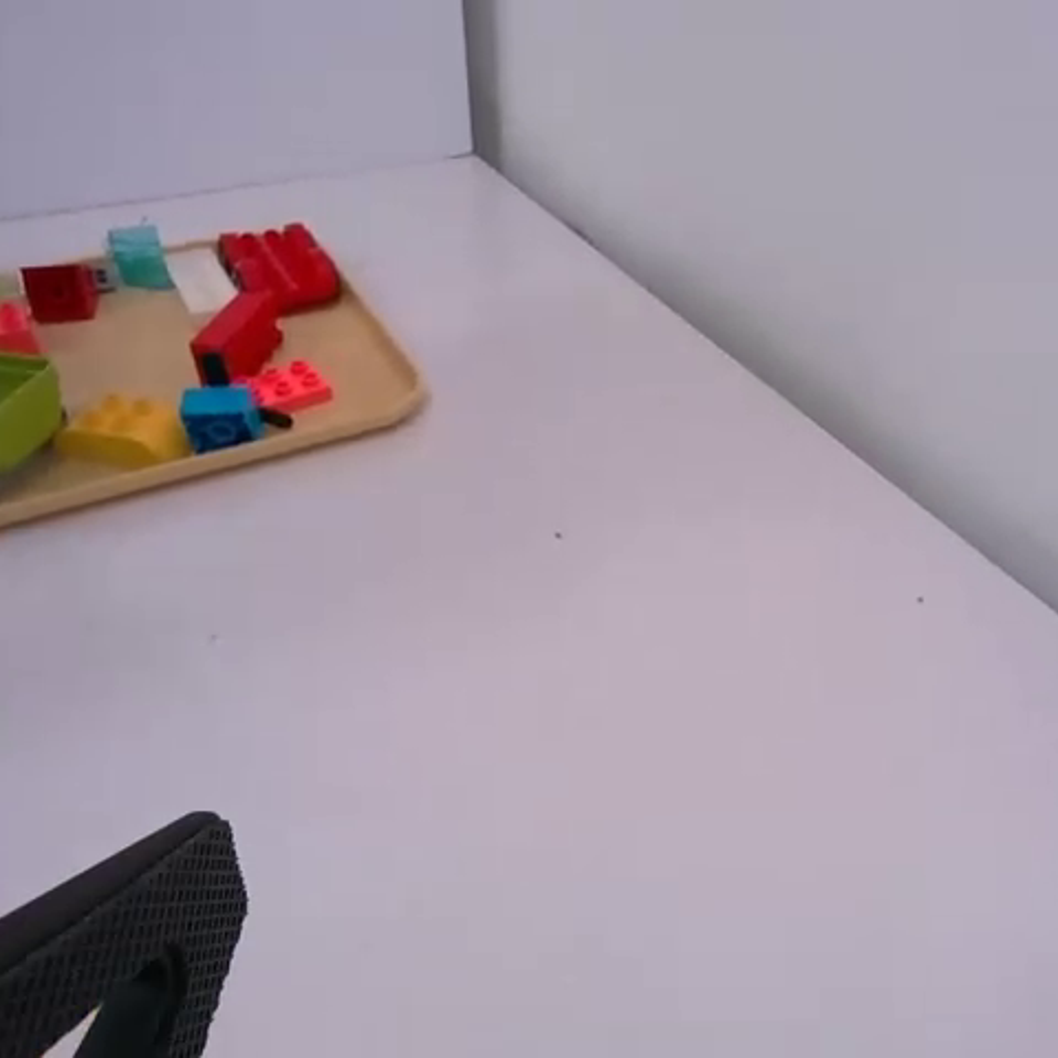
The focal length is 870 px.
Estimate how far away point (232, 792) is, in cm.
30.9
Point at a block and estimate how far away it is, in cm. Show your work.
Position in the image: (126, 430)
Edges: (70, 421), (187, 443)
Span in the image = √((187 - 70)² + (443 - 421)²) = 119 px
True span ≈ 5.7 cm
Distance from the camera = focal length · true span / span in the image = 870 · 5.7 / 119 = 41.7 cm
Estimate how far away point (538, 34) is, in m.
0.699
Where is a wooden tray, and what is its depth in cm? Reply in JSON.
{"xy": [126, 351], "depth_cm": 51.7}
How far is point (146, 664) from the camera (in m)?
0.348
